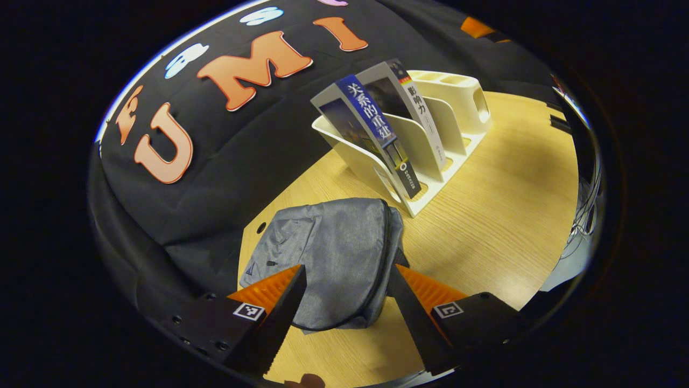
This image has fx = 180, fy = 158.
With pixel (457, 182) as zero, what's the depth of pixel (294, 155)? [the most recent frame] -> Along the depth axis, pixel (294, 155) lies beyond pixel (457, 182) by 40.4 cm.
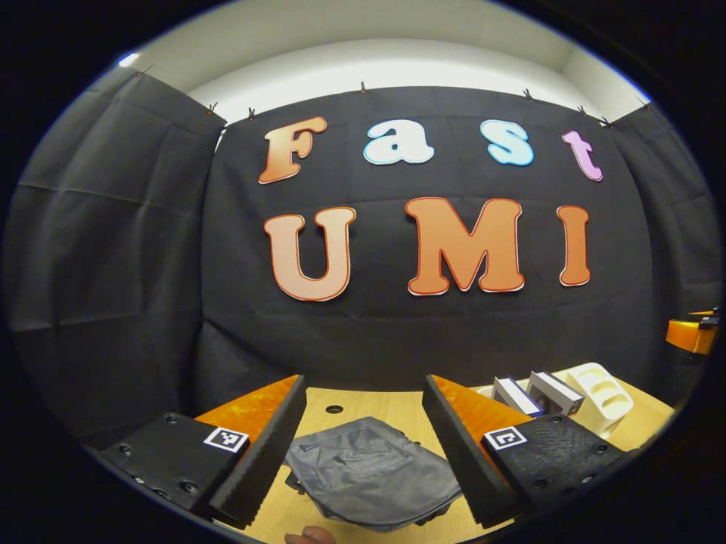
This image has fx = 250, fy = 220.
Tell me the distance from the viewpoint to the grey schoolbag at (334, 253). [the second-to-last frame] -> The distance between the lens and the grey schoolbag at (334, 253) is 25.4 cm.
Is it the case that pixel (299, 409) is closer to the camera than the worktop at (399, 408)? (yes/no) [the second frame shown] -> Yes.
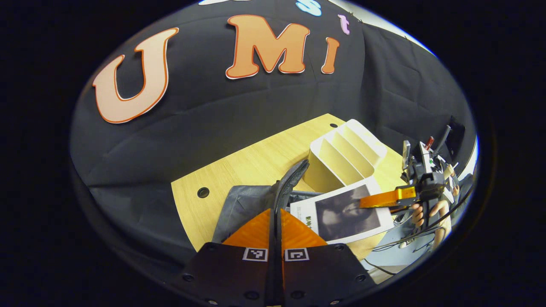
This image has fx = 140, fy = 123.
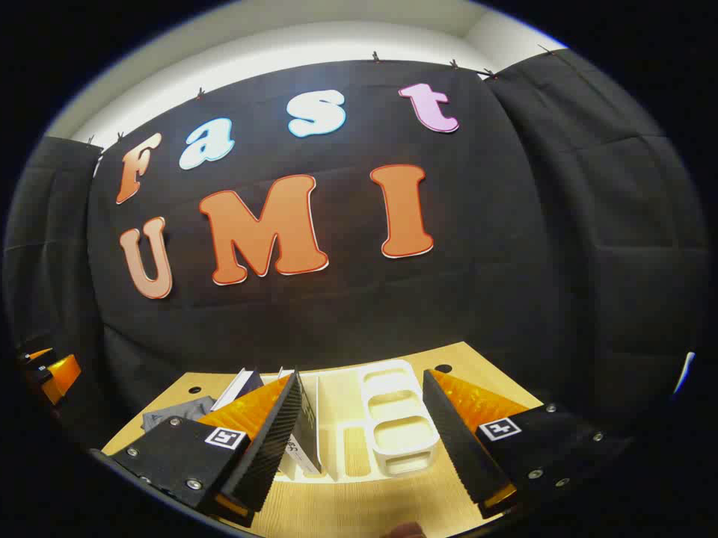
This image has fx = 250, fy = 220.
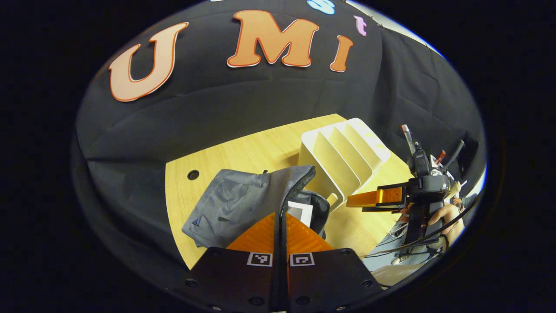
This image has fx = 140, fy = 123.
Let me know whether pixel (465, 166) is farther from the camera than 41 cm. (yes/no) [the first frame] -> No.
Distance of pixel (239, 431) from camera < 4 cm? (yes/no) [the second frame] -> No.
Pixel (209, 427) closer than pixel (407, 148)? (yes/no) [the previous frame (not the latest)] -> Yes.
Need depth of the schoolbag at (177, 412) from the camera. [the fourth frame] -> The estimated depth of the schoolbag at (177, 412) from the camera is 44.0 cm.
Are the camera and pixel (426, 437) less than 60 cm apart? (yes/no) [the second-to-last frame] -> Yes.
